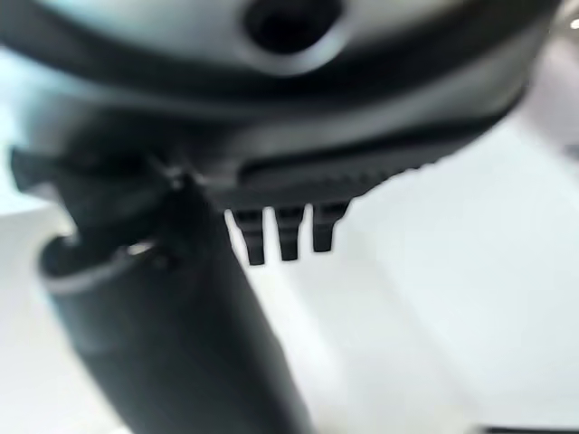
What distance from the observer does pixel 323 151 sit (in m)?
0.071

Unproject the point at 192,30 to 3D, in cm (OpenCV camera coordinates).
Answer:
(-1.9, -3.9, 5.4)

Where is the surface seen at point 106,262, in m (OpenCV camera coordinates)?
(-0.052, 0.010, 0.078)

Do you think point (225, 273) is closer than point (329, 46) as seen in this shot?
No

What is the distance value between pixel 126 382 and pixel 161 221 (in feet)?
0.190

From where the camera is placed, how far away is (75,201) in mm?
74

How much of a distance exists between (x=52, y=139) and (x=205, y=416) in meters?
0.102

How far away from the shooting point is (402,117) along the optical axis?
6.7 cm

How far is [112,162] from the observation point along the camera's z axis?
0.069 m

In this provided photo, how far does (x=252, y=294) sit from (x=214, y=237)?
0.110 ft

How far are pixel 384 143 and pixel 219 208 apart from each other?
61 mm

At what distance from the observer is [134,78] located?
0.056 metres

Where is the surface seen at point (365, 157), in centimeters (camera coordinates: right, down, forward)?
(2.1, -1.9, 7.5)

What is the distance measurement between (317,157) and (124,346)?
0.083 meters

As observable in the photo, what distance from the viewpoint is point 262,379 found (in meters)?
0.111

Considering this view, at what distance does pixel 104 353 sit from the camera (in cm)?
8.7

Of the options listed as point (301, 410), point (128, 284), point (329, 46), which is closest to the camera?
point (329, 46)

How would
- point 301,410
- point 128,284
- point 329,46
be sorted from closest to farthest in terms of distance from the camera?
point 329,46
point 128,284
point 301,410

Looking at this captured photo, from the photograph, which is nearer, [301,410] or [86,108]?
[86,108]

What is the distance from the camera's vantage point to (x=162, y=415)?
9.9 centimetres

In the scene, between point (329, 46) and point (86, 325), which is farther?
point (86, 325)

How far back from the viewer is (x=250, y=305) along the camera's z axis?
0.350 feet
